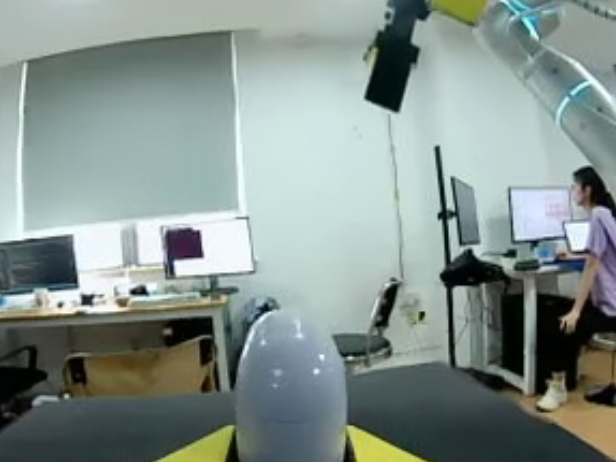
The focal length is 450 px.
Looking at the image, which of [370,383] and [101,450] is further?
[370,383]

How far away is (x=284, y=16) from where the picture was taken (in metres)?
2.751

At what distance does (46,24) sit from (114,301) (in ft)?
5.825

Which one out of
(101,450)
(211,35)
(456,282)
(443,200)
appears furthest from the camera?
(211,35)

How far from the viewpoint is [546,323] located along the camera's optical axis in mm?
2192

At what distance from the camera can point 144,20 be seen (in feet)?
8.331

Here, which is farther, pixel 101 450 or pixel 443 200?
pixel 443 200

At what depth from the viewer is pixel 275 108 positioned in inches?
114.92

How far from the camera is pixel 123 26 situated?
256.6cm

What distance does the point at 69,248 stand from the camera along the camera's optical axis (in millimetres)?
2434

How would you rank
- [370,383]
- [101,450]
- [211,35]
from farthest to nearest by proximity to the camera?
1. [211,35]
2. [370,383]
3. [101,450]

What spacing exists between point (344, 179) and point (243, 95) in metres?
0.869

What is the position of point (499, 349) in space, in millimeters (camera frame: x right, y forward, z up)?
(1213, 2611, -728)

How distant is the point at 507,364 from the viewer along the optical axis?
8.167 ft

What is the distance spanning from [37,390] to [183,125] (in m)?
1.952

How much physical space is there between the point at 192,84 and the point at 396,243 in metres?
1.723

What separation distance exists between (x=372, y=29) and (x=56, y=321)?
276.1 centimetres

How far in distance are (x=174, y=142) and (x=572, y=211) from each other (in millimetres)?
2652

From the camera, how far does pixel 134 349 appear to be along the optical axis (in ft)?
8.381

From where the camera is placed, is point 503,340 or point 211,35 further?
point 211,35

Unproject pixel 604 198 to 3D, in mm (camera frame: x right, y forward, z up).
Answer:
(1572, 2030, 194)

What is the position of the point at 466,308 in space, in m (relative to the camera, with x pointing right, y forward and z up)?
(1.066, 2.869, -0.505)

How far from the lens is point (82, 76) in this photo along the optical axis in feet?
9.052
